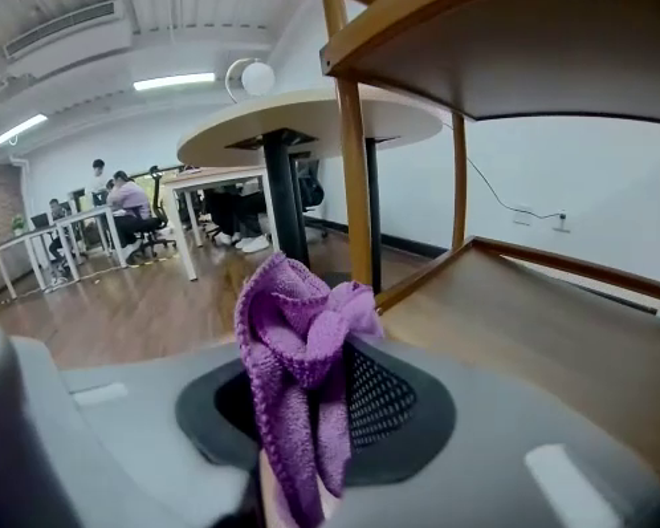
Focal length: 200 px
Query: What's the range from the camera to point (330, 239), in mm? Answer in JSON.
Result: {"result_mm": 1867}
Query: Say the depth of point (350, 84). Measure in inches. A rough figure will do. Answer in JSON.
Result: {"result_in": 5}
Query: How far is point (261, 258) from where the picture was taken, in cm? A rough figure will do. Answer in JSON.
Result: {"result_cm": 159}
